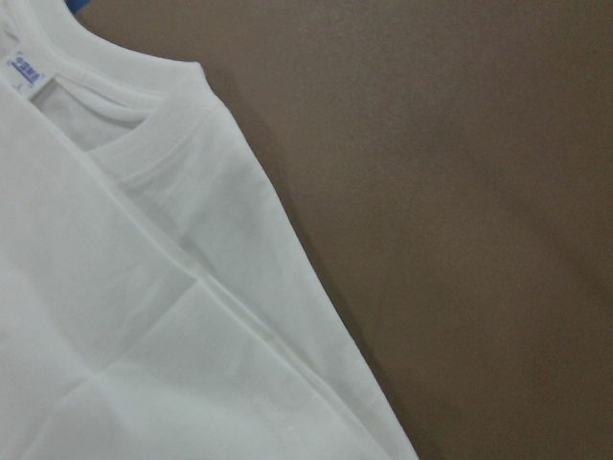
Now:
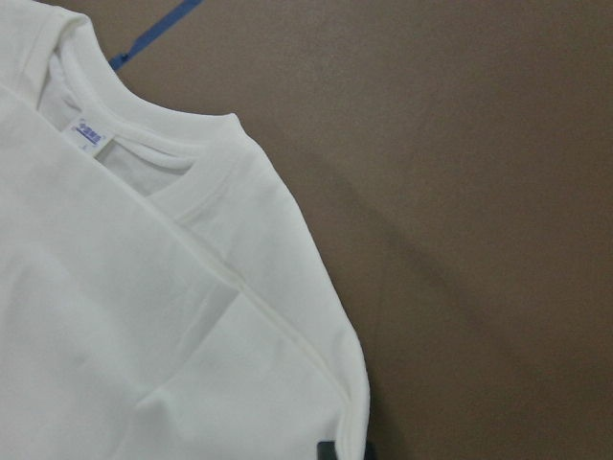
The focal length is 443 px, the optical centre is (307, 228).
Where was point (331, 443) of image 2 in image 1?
out of view
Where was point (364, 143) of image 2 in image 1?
[373, 121]
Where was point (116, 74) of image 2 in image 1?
[70, 8]
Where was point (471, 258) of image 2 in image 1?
[501, 287]
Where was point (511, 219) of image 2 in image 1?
[559, 241]
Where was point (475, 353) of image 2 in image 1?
[494, 410]
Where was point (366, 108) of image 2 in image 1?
[380, 75]
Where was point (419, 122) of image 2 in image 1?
[448, 98]
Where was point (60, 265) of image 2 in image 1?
out of view
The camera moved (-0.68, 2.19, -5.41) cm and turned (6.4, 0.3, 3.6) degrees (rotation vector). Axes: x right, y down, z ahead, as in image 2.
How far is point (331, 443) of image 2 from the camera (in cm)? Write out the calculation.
In image 1: out of view, so can't triangulate
Estimated depth: about 19.2 cm
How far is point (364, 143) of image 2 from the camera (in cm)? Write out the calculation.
In image 1: (373, 121)
Lens distortion: small
Without the rotation = (373, 121) rotated by (-6.4, -0.3, -3.6) degrees = (364, 168)
Shift in y = 168 - 143 = 25 px
Pixels from centre = 168 - 228 = -60 px
Depth = (focal length * move down - pixels from centre * move ahead) / shift = (443 * 2.19 - (-60) * (-5.41)) / 25 = (970.17 - 324.6) / 25 = 645.57 / 25 = 25.8 cm
